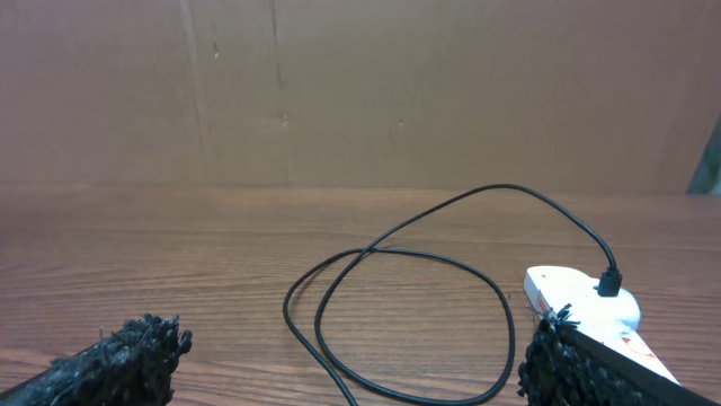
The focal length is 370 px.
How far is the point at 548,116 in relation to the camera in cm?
56.4

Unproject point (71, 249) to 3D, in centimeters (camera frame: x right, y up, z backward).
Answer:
(-37.4, -6.4, -47.4)

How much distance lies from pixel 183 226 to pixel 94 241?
0.369 feet

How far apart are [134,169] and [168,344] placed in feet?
2.245

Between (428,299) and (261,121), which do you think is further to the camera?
(261,121)

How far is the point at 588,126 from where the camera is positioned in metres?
0.563

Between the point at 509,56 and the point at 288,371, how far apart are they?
1.663 ft

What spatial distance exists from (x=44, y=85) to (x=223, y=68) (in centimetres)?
32.0

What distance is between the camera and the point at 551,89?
0.547 meters

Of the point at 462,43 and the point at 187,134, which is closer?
the point at 462,43

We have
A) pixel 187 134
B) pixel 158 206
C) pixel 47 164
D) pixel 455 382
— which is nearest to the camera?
pixel 455 382

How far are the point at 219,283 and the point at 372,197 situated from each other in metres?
0.280

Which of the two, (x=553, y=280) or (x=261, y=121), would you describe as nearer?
(x=553, y=280)

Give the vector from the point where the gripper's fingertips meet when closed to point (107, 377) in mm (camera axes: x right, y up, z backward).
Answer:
(-46, 2, 27)

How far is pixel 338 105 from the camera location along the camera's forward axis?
23.08 inches

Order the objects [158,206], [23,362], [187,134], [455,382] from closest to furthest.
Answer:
1. [455,382]
2. [23,362]
3. [158,206]
4. [187,134]

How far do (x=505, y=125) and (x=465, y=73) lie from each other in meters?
0.104

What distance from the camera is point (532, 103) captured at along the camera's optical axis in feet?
1.828

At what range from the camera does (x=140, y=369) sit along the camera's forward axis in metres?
0.077

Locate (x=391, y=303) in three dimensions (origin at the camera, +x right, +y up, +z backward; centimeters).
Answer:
(3.5, -10.5, -37.3)

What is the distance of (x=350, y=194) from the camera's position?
24.17 inches

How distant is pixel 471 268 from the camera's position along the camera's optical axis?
42.0 centimetres

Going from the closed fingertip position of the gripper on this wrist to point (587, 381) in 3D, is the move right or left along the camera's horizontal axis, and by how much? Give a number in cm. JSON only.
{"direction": "right", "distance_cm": 4.8}

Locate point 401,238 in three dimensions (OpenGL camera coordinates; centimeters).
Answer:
(5.9, -4.9, -48.5)

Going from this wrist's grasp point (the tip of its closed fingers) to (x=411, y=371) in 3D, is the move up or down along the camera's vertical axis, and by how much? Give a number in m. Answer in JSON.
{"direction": "down", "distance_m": 0.105}

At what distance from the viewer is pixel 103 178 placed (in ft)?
2.221

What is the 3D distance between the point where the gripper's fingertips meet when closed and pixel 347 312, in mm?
278
